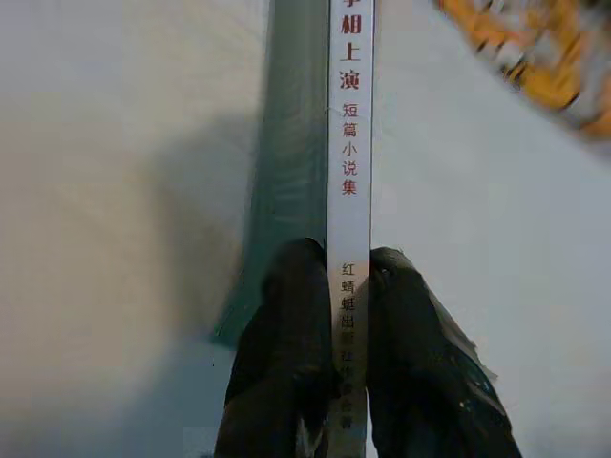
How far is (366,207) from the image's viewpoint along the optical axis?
0.081 metres

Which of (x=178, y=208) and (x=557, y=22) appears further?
(x=557, y=22)

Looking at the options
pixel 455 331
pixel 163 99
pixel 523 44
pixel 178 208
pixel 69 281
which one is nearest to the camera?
pixel 455 331

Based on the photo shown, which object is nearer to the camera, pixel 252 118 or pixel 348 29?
pixel 348 29

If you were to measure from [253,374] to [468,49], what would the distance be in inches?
27.39

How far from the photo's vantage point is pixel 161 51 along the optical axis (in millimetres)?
321

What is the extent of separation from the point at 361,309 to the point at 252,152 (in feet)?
0.790

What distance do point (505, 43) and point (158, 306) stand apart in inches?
28.63

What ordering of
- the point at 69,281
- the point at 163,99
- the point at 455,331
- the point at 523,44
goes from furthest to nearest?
the point at 523,44 → the point at 163,99 → the point at 69,281 → the point at 455,331

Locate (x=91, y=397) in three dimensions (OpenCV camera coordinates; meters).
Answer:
(-0.100, 0.077, 0.178)

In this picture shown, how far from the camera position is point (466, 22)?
667 mm

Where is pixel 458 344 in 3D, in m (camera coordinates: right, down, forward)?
(0.025, 0.019, 0.065)

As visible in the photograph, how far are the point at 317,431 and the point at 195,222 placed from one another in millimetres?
199

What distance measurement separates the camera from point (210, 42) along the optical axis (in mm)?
354

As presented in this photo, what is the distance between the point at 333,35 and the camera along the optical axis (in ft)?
0.264

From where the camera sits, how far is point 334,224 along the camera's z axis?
0.080m

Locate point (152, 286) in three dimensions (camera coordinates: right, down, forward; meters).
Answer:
(-0.087, 0.032, 0.217)

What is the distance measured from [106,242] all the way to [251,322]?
178 millimetres

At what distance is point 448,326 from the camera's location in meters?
0.067

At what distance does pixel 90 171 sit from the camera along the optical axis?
0.770 ft

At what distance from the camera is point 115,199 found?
23.2 cm

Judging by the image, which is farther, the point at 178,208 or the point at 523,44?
the point at 523,44
